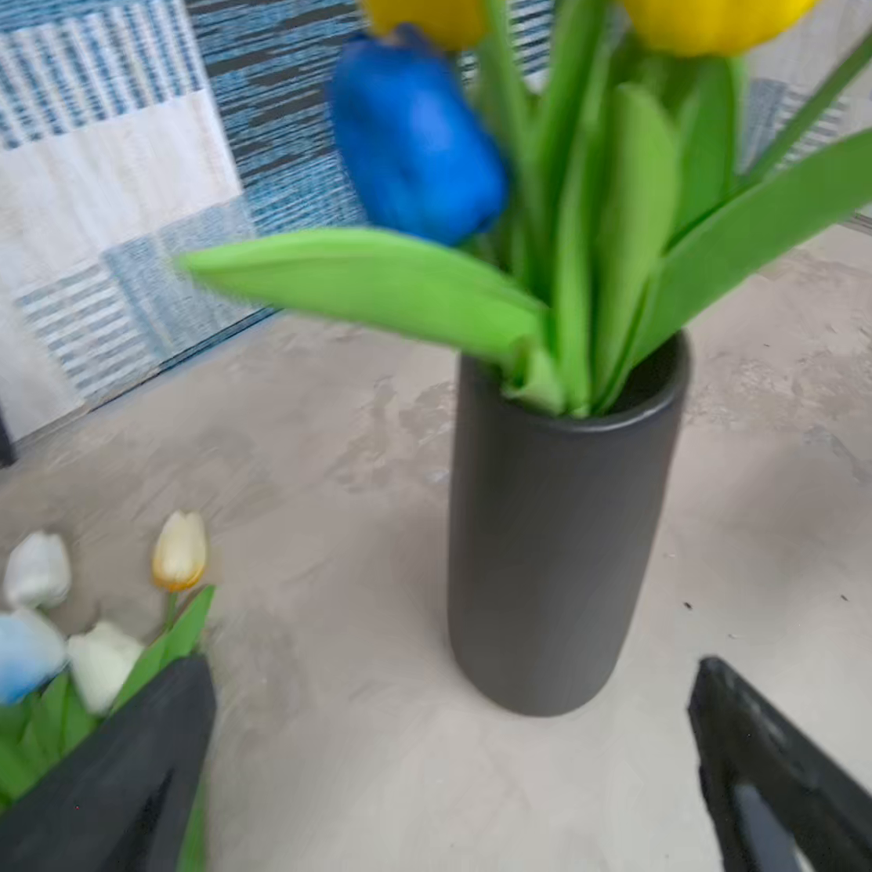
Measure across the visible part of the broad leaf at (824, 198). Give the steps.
Physical size: about 1.6 cm
Edge pixels: (801, 161), (838, 220)
Apparent size = sqrt((838 - 801)^2 + (220 - 161)^2) = 70 px
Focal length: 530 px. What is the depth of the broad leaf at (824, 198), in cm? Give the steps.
Depth = focal length * physical size / apparent size = 530 * 1.6 / 70 = 12.1 cm
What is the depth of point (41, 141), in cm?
37.5
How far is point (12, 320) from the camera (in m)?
0.41
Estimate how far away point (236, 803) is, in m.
0.27
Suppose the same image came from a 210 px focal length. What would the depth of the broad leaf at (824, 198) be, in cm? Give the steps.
Depth = focal length * physical size / apparent size = 210 * 1.6 / 70 = 4.8 cm
